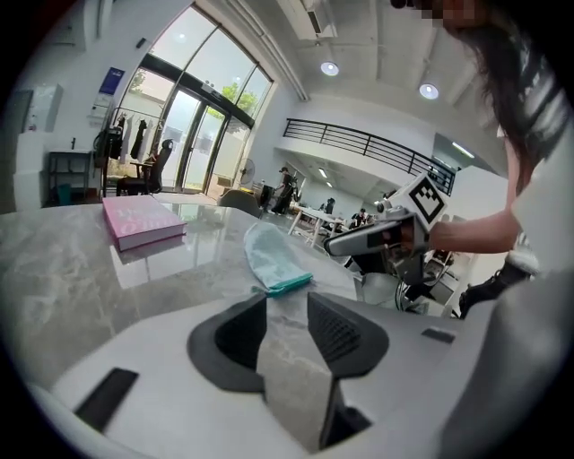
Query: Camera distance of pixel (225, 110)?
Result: Approximately 2683 mm.
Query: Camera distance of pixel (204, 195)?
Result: Approximately 3368 mm.
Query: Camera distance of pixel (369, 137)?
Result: Approximately 3321 mm.
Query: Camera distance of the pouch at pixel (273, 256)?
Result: Approximately 300 mm.
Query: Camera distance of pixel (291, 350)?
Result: Approximately 142 mm.
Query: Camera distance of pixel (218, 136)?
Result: Approximately 2979 mm.
